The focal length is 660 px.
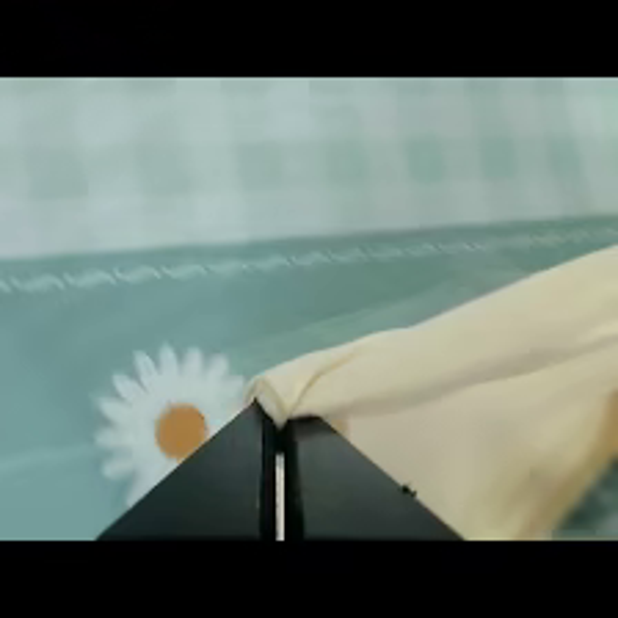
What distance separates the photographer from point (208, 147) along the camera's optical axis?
51.9 centimetres

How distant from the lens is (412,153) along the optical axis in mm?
579

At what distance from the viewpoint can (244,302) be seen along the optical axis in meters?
0.507

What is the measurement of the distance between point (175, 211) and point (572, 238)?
0.372 meters

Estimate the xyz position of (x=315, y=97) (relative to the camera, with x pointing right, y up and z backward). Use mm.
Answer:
(24, 187, -557)

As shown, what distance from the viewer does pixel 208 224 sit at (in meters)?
0.508

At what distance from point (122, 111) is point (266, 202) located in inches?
5.05

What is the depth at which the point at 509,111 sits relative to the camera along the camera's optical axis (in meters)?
0.619

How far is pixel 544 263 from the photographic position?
607 millimetres

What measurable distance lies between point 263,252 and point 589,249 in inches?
12.66

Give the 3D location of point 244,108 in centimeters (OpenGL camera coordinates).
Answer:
(-3.5, 17.0, -53.5)

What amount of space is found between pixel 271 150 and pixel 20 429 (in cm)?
28.4

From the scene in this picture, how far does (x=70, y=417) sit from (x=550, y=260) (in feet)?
1.434

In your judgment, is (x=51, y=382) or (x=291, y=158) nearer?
(x=51, y=382)

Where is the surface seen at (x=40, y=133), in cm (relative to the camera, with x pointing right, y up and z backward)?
(-17.9, 13.5, -47.9)

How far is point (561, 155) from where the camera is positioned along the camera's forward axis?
2.071 ft

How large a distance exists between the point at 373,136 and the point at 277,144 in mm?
89

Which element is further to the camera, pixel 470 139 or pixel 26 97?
pixel 470 139

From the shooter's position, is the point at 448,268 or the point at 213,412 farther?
the point at 448,268

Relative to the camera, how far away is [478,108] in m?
0.608

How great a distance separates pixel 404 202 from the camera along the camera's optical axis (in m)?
0.568
